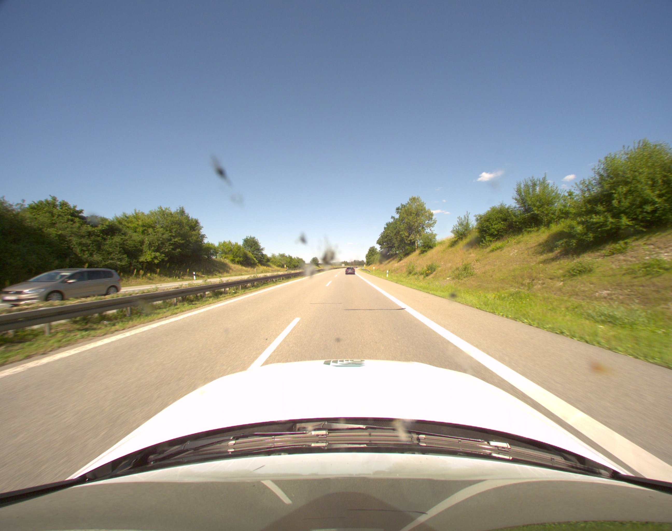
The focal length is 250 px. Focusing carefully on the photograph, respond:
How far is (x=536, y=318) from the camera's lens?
21.4ft

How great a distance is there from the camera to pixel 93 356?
4220 mm

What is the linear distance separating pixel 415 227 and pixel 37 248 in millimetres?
51602

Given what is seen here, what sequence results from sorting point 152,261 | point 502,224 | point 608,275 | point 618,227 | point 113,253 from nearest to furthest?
point 608,275 → point 618,227 → point 502,224 → point 113,253 → point 152,261

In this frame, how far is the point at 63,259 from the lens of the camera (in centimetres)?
2179

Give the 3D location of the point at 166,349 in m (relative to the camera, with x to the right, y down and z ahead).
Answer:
(-3.18, 1.54, 4.59)

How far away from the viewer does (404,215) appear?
50.4 meters

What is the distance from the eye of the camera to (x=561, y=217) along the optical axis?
16713 millimetres

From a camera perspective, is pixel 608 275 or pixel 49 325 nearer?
pixel 49 325

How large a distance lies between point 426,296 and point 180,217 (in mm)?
42285

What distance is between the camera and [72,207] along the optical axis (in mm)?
24550

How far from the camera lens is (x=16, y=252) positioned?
56.9 feet

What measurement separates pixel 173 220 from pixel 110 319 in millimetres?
33484

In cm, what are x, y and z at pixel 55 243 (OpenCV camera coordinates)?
(-2378, -173, 2095)

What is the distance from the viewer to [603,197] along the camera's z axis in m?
11.7

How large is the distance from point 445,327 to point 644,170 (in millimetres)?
11118

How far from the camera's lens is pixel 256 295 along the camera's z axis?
1266 centimetres

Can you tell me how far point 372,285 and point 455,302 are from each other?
29.9 feet

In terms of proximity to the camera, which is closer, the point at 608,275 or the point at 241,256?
the point at 608,275

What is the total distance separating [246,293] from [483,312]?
36.8ft

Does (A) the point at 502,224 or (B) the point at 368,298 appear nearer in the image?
(B) the point at 368,298

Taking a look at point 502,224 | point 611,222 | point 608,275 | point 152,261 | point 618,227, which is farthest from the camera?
point 152,261

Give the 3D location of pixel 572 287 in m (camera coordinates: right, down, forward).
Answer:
(9.46, 0.93, 10.27)
